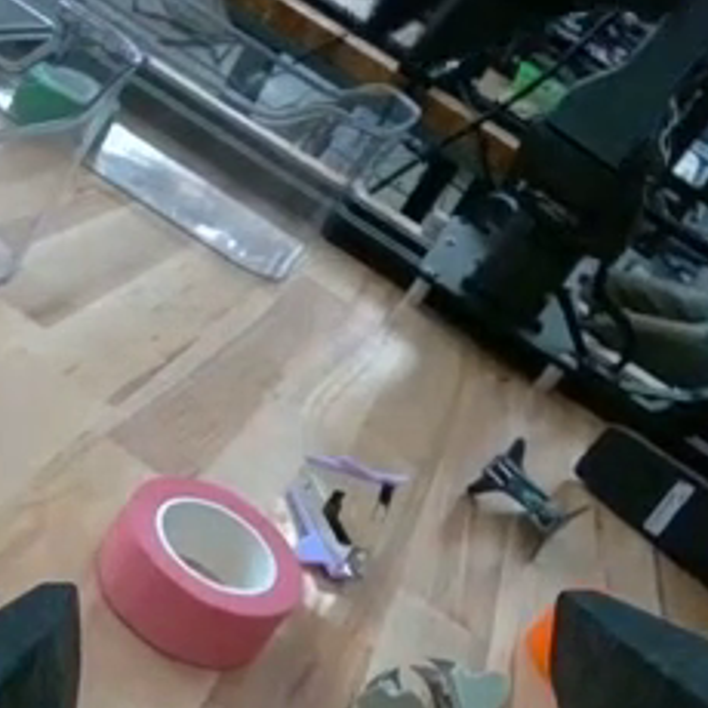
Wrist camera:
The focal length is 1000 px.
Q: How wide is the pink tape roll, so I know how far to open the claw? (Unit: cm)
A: 6.0 centimeters
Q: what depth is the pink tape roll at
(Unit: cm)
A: 32.4 centimeters
